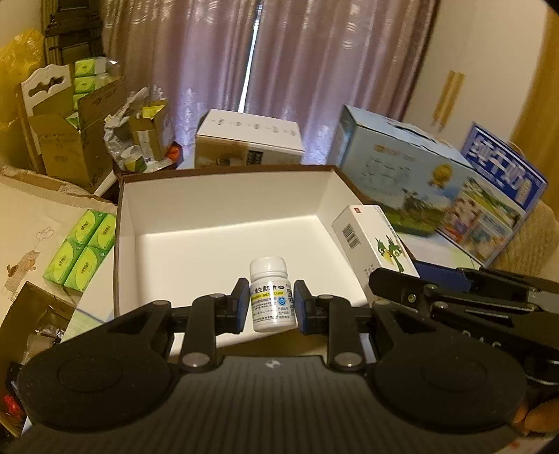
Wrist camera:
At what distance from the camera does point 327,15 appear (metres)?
0.962

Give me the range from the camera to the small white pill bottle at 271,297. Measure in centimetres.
14.0

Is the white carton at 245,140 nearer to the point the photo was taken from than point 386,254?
Nope

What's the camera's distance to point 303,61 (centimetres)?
112.4

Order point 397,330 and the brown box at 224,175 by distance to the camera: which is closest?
point 397,330

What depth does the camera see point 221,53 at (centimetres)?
115.1

